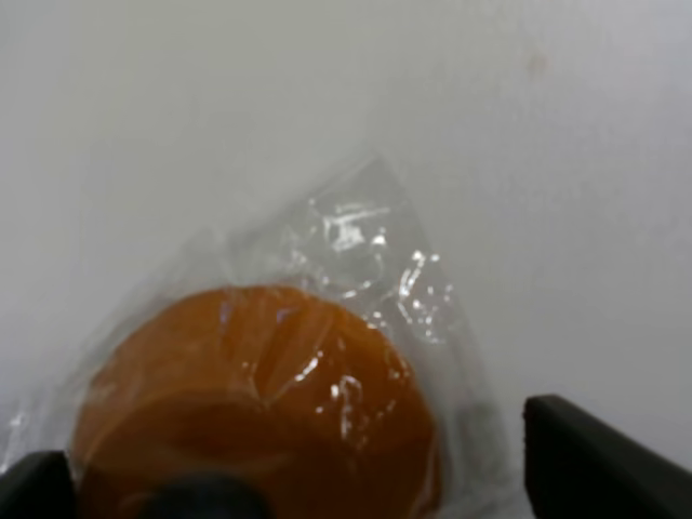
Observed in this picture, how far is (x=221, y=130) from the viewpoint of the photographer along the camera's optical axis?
5.69 inches

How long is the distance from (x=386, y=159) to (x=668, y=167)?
0.056 metres

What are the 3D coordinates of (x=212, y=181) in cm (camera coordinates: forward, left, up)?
(14.6, 2.9, 1.6)

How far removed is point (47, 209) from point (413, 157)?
0.085 m

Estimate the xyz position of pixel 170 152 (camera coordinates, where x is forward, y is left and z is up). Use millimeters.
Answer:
(147, 39, 23)

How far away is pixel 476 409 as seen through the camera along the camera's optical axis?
0.462 feet

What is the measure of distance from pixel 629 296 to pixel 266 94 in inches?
3.40

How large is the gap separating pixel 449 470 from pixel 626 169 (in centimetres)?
7.3

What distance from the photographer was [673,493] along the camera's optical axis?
0.266 ft

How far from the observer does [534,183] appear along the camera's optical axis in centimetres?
13.5

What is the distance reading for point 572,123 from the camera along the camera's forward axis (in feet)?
0.436

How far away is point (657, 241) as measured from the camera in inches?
5.20

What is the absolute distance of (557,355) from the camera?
13.7 cm

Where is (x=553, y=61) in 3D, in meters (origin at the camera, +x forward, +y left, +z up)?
(0.133, -0.042, 0.039)

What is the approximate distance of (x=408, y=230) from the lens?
0.140 meters

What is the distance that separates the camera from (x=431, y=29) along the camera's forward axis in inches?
5.35

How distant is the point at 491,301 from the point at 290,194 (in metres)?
0.049

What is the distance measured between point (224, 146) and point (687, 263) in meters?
0.098
